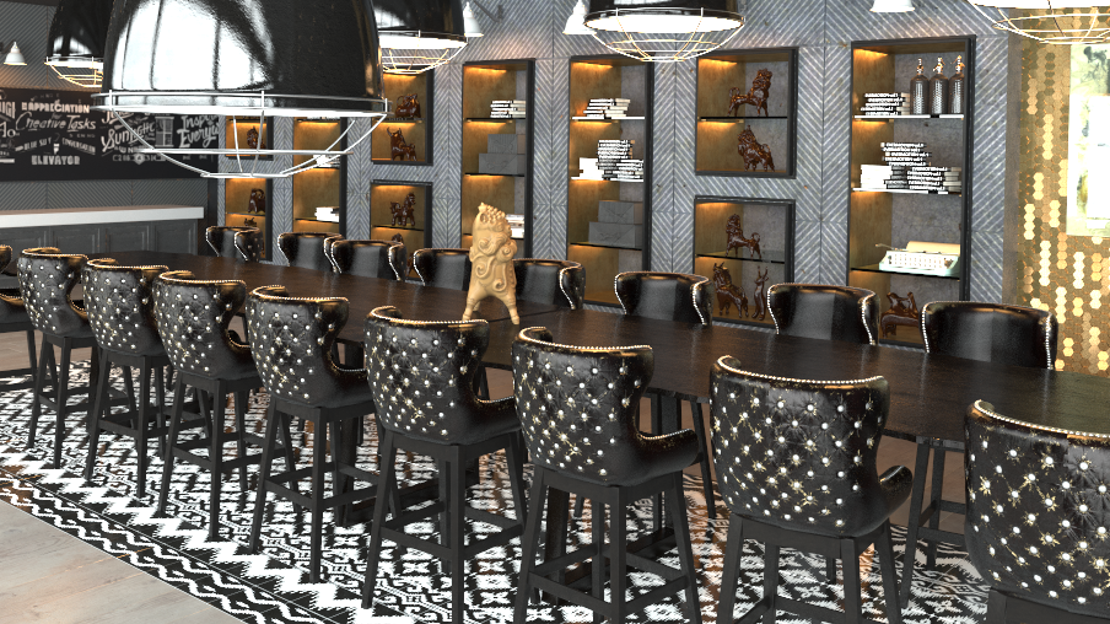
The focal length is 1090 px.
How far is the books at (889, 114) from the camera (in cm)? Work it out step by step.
Edges: (862, 114), (910, 113)
Real span: about 29.9 cm
Span in the image = sqrt((910 - 862)^2 + (114 - 113)^2) = 48 px
Depth = focal length * real span / span in the image = 1090 * 29.9 / 48 = 679.0 cm
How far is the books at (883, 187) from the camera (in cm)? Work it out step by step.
Edges: (858, 187), (908, 186)
Real span: about 30.5 cm
Span in the image = sqrt((908 - 858)^2 + (187 - 186)^2) = 50 px
Depth = focal length * real span / span in the image = 1090 * 30.5 / 50 = 664.9 cm
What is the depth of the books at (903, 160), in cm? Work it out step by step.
Edges: (884, 160), (927, 160)
Real span: about 25.8 cm
Span in the image = 927 - 884 = 43 px
Depth = focal length * real span / span in the image = 1090 * 25.8 / 43 = 654.0 cm
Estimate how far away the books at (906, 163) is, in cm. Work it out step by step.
Edges: (886, 162), (928, 163)
Real span: about 25.5 cm
Span in the image = sqrt((928 - 886)^2 + (163 - 162)^2) = 42 px
Depth = focal length * real span / span in the image = 1090 * 25.5 / 42 = 661.8 cm
